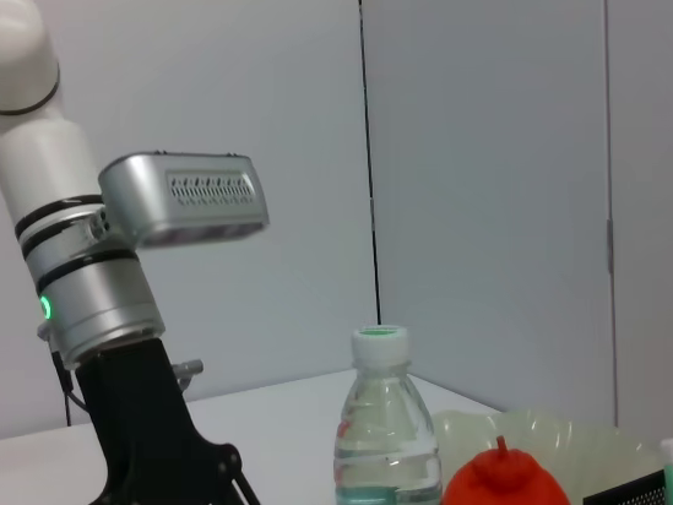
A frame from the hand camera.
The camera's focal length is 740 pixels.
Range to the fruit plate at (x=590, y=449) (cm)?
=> about 57.9 centimetres
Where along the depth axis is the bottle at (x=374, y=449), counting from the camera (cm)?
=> about 39.8 centimetres
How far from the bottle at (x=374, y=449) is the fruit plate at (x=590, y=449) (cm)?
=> about 25.6 centimetres
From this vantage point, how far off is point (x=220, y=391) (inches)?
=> about 36.7 inches
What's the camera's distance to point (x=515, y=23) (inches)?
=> about 28.3 inches
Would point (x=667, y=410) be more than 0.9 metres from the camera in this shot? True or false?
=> false
